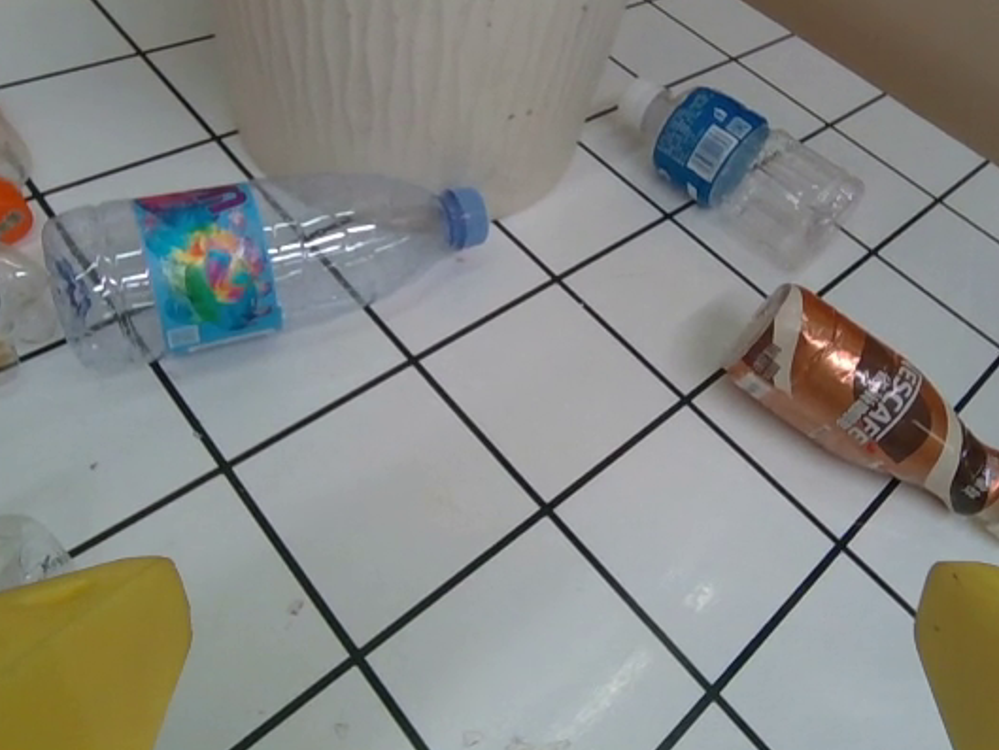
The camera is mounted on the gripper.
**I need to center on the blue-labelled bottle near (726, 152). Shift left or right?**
Right.

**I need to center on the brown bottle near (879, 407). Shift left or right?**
Right.

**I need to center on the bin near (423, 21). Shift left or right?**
Left.

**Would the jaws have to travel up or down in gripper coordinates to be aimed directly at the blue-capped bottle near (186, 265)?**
Down.

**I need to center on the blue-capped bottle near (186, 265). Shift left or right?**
Left.

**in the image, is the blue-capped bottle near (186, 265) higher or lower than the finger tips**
Higher.

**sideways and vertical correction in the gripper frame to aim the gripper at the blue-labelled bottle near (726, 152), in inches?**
4.2 inches right, then 1.3 inches down.

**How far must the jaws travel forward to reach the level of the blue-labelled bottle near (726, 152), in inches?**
Approximately 14.8 inches.

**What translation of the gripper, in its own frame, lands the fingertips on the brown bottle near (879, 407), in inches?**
6.0 inches right, then 4.5 inches down, then 8.7 inches forward.

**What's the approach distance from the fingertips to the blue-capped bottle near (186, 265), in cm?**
Approximately 21.3 centimeters.

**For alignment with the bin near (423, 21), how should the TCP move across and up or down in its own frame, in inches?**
2.1 inches left, then 1.8 inches up.

